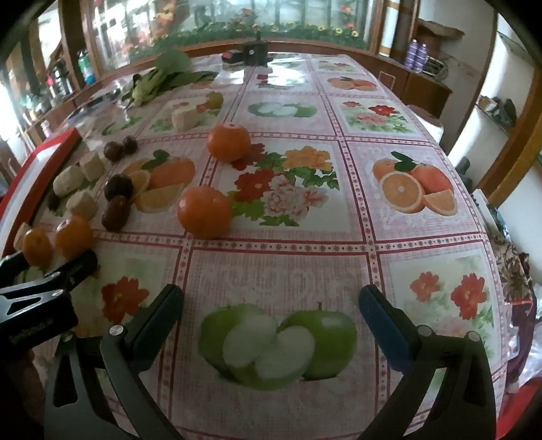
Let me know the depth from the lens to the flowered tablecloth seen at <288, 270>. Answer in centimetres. 11.9 centimetres.
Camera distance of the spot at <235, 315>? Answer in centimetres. 10.5 centimetres.
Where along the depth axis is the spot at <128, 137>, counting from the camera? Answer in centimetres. 17.4 centimetres.
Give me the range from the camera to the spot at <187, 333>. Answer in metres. 0.097 metres.
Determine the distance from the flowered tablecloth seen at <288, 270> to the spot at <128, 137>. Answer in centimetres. 21.3 centimetres.
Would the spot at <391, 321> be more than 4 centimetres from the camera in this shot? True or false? True.
